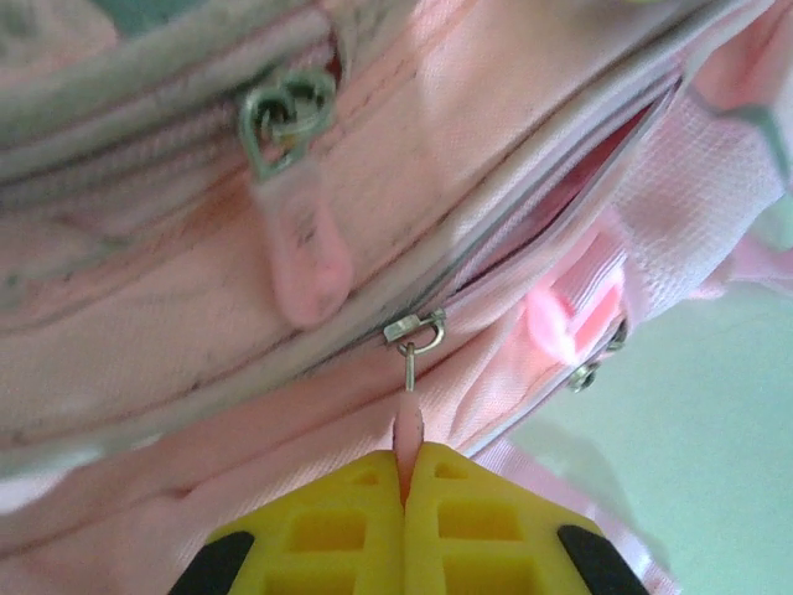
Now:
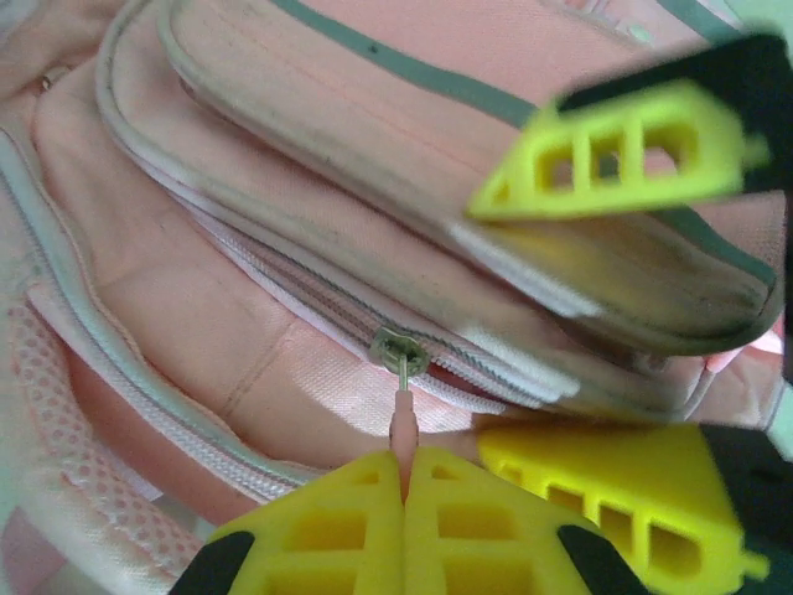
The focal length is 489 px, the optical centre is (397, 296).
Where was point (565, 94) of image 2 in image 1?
moved
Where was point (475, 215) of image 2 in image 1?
moved
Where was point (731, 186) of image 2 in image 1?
moved
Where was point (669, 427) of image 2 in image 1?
moved
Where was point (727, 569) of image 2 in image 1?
out of view
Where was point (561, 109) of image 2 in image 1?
moved
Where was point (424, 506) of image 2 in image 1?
on the gripper
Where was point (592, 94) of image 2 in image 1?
moved
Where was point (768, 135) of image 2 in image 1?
out of view
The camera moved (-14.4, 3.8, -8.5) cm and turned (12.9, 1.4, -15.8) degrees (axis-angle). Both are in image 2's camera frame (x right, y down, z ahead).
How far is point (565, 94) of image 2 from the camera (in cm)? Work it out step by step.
Match in image 1: it moved, so can't triangulate
Estimated depth ≈ 10.4 cm
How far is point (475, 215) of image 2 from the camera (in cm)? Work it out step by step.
Match in image 1: it moved, so can't triangulate
Estimated depth ≈ 12.3 cm
